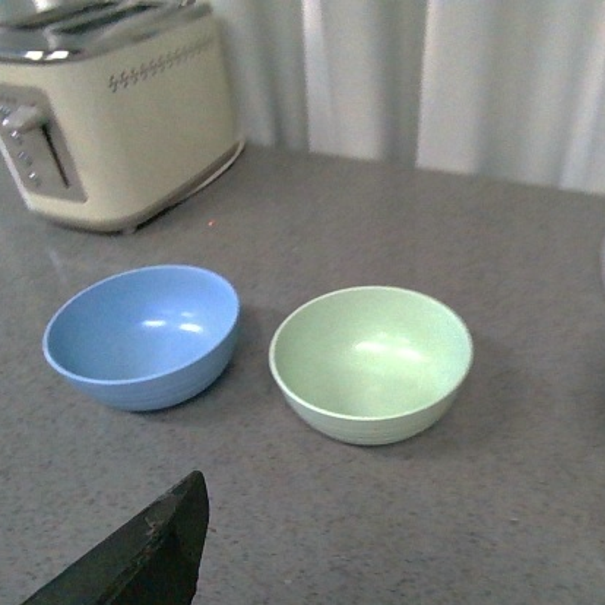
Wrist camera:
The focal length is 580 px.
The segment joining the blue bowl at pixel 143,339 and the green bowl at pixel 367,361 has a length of 0.182m.
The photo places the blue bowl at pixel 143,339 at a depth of 0.467m.
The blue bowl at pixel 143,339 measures 0.132m across.
